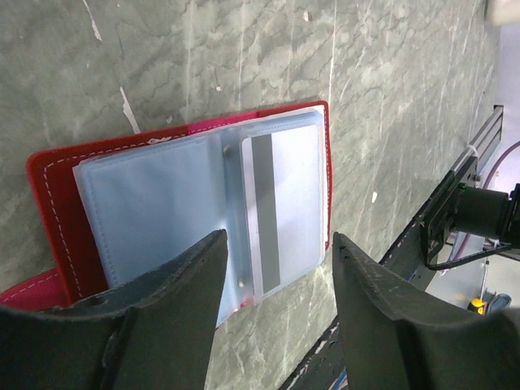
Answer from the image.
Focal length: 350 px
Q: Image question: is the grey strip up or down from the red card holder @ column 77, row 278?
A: up
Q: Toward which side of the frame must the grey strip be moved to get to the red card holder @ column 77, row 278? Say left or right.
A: left
